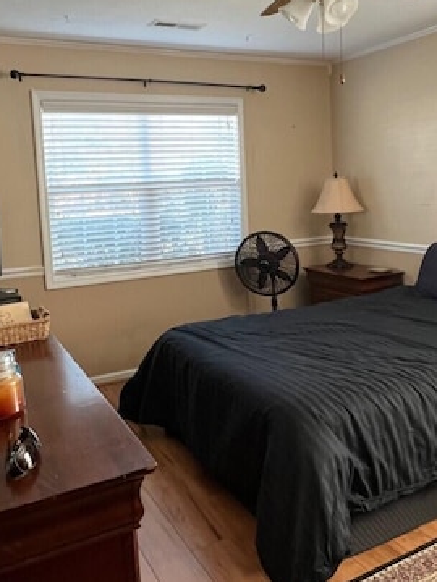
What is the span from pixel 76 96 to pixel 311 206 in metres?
2.18

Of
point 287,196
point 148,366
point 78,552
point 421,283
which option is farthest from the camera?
point 287,196

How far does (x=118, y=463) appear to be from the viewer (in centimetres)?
100

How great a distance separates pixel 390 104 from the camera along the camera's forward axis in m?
4.13

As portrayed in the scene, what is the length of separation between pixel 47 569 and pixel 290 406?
123 centimetres

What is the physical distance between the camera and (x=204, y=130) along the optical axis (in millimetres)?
4221

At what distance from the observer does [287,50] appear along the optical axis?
4.20 metres

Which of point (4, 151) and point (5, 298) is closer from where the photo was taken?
point (5, 298)

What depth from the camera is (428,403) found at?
7.27 feet

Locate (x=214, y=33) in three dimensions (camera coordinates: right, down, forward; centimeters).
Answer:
(-3, -176, 358)

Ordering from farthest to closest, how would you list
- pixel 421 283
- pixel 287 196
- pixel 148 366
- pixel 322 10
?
pixel 287 196, pixel 421 283, pixel 148 366, pixel 322 10

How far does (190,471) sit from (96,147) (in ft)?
7.48

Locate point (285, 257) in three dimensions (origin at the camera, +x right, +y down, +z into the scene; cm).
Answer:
(52, -29, 428)

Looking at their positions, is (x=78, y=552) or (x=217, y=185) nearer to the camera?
(x=78, y=552)

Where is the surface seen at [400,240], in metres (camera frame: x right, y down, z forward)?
(1.42, -0.43, 4.30)

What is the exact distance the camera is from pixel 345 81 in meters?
4.50

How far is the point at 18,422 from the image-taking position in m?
1.19

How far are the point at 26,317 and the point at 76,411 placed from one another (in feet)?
2.59

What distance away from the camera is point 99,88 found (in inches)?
149

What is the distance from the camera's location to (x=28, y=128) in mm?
3635

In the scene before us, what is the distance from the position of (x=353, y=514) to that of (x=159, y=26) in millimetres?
2931

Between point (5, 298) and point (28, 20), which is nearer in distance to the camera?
point (5, 298)

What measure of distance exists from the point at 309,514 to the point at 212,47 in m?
3.31
